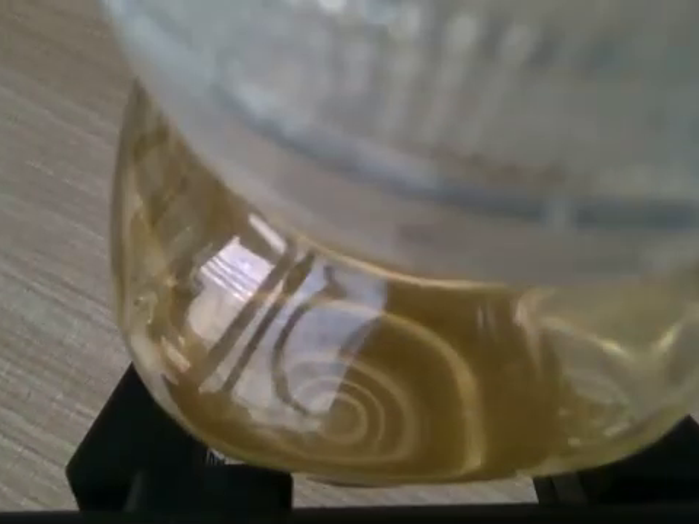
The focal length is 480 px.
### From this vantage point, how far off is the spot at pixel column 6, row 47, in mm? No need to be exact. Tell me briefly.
Roughly 203 mm from the viewpoint.

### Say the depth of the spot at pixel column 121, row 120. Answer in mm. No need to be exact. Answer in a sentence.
The depth is 192 mm.

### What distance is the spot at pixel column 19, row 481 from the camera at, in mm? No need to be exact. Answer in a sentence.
The depth is 152 mm.

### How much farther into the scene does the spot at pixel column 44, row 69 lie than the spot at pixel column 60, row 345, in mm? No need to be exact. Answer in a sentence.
That's about 35 mm.

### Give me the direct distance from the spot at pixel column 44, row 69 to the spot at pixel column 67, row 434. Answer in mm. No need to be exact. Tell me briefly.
Estimated: 157 mm.

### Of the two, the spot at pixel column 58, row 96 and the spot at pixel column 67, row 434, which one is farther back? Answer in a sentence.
The spot at pixel column 58, row 96 is farther.

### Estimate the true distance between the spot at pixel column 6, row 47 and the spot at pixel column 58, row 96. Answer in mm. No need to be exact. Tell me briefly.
About 40 mm.

